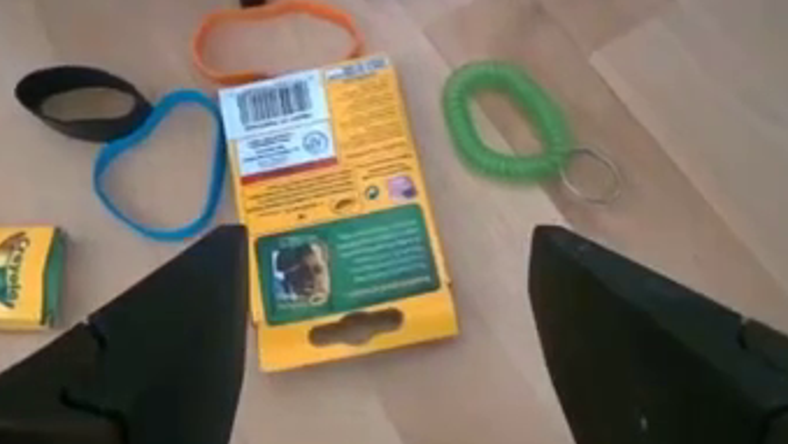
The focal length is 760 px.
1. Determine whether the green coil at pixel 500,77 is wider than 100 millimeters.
nope
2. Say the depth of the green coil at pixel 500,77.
around 30.2 centimeters
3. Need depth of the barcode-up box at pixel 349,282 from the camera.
around 26.8 centimeters
